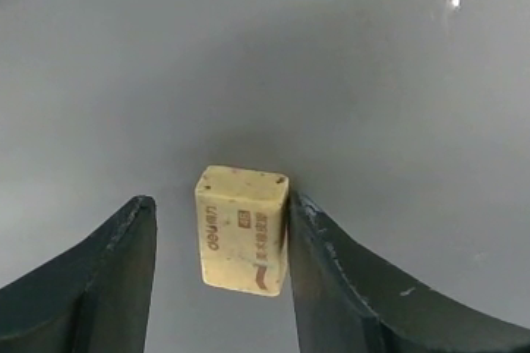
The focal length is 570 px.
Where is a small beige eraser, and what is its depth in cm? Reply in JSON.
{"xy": [240, 202], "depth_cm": 13.9}
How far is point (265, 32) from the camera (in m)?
0.127
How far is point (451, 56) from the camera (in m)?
0.119
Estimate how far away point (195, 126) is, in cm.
14.5
